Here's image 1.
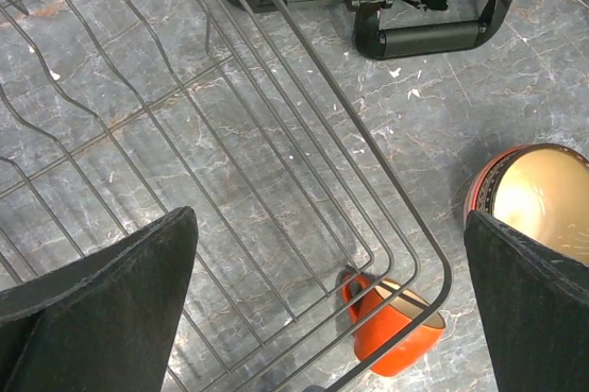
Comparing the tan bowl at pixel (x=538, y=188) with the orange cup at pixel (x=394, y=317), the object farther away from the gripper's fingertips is the tan bowl.
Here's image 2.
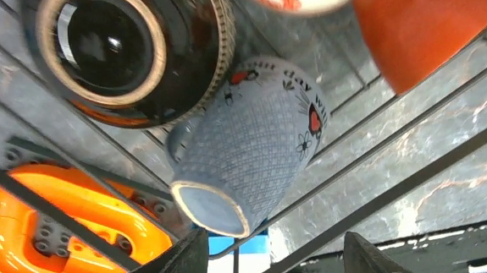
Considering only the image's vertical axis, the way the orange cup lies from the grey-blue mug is up.
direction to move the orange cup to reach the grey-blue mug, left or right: left
